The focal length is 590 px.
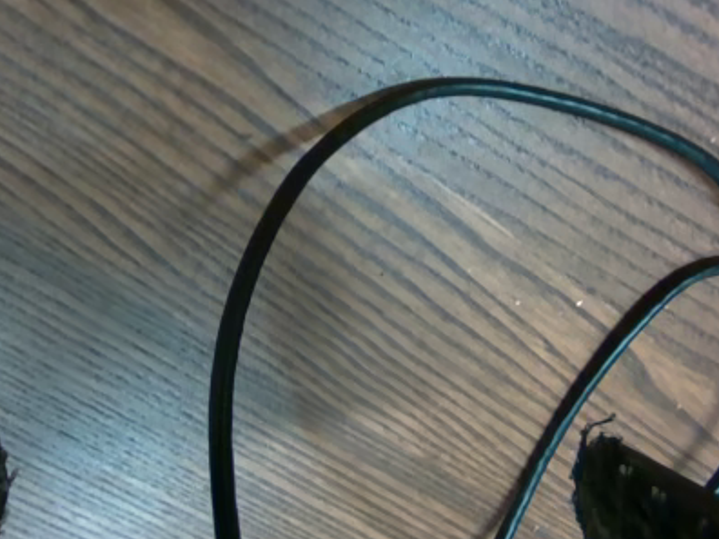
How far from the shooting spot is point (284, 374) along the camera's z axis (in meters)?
0.172

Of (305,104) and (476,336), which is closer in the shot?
(305,104)

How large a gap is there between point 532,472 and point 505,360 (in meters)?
0.043

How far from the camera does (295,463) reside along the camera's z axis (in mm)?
182

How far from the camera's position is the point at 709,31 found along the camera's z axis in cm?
16.5

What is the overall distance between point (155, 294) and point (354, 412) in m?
0.069

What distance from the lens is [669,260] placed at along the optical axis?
0.185 m

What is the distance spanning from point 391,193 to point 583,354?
3.20 inches

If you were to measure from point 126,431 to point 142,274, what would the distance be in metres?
0.048

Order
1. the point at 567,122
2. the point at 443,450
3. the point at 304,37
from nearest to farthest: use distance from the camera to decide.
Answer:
the point at 304,37, the point at 567,122, the point at 443,450

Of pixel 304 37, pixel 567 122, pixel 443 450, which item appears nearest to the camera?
pixel 304 37

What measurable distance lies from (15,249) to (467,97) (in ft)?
0.411

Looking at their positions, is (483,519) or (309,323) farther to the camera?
(483,519)

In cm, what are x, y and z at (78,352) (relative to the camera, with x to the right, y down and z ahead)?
(-7.8, 2.3, 15.8)

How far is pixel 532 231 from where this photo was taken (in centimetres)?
17.3

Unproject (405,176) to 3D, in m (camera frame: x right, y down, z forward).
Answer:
(0.012, -0.025, 0.161)

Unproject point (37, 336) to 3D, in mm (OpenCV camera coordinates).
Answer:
(-88, 19, 154)

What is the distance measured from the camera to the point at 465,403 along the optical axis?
187mm

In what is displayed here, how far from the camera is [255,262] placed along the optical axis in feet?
0.523

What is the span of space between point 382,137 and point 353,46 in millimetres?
24

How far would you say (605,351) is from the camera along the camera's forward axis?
0.191m

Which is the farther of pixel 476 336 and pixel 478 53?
pixel 476 336

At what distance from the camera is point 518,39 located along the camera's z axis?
156mm
